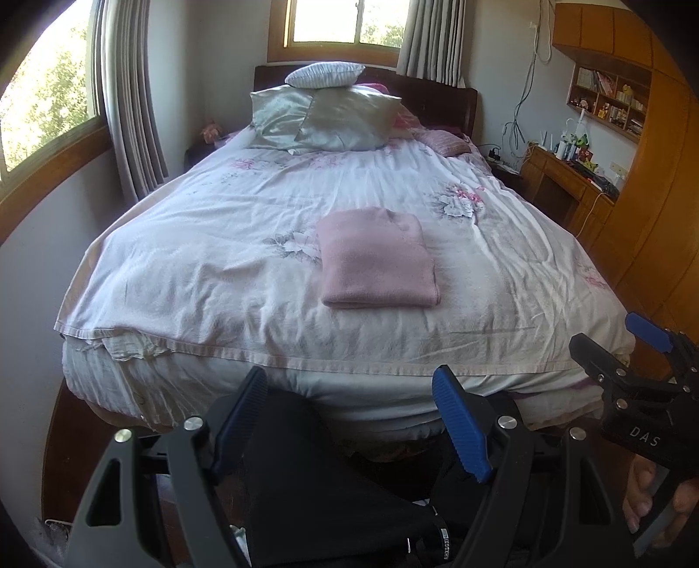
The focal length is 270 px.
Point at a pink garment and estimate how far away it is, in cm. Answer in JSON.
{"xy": [376, 260], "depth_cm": 50.0}
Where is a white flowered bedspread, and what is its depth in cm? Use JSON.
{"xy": [210, 262], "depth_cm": 48.7}
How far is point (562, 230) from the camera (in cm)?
82.3
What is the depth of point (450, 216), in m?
0.733
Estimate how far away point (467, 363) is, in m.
0.473
